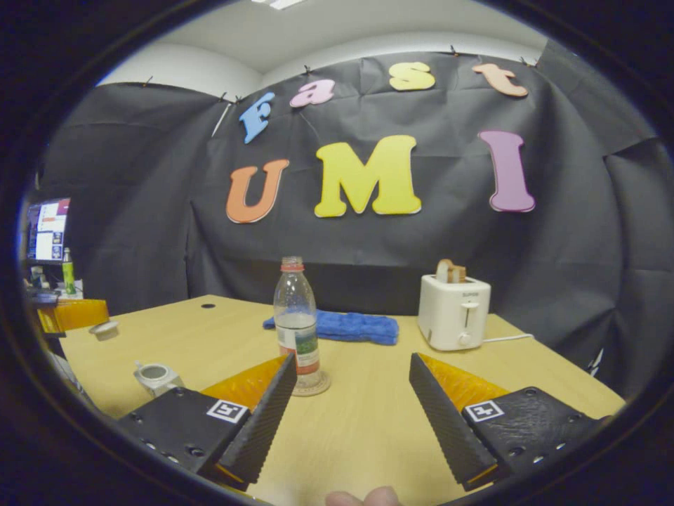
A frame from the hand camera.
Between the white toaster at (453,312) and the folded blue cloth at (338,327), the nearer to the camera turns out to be the white toaster.
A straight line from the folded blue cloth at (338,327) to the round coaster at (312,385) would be 0.262 m long.
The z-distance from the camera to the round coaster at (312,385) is 0.289 m.
